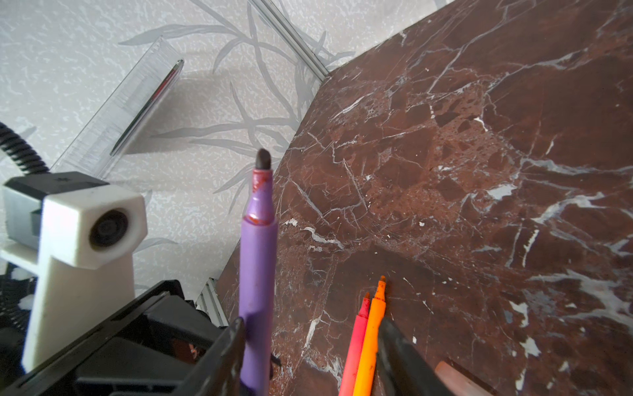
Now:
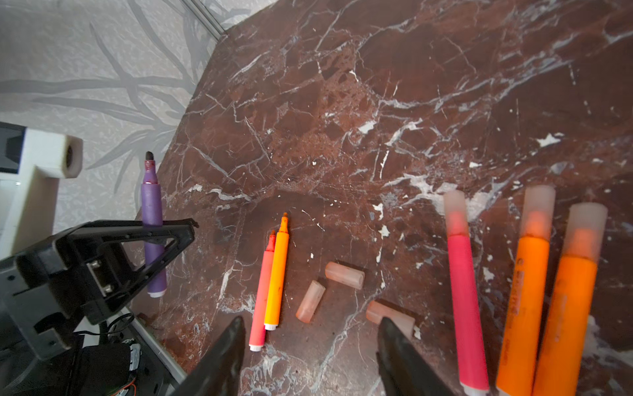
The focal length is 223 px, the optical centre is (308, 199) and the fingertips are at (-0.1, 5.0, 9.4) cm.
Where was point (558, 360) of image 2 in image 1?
out of view
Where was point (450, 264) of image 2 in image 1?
out of view
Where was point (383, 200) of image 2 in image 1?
[528, 299]
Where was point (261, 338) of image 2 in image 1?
out of view
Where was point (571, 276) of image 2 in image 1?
out of view
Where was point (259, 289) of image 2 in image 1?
[348, 358]
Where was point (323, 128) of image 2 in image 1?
[435, 184]
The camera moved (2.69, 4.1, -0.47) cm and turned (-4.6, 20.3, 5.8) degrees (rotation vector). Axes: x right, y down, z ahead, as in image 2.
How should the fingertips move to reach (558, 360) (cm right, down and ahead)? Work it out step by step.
Match in image 1: out of view, so can't triangulate
Estimated depth ≈ 12.6 cm
Right of the camera ≈ 14.2 cm
Down from the camera ≈ 8.5 cm
Offset = (right, down, depth) - fingertips = (14.2, 8.5, 12.6) - (-0.1, 5.0, 9.4) = (14.3, 3.5, 3.2) cm
If I closed now, would that point be between the fingertips? no
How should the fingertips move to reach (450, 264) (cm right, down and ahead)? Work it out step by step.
Match in image 1: out of view, so can't triangulate
Estimated depth ≈ 17.3 cm
Right of the camera ≈ 11.1 cm
Down from the camera ≈ 4.7 cm
Offset = (right, down, depth) - fingertips = (11.1, 4.7, 17.3) - (-0.1, 5.0, 9.4) = (11.2, -0.3, 7.9) cm
If I closed now, would that point be between the fingertips? no
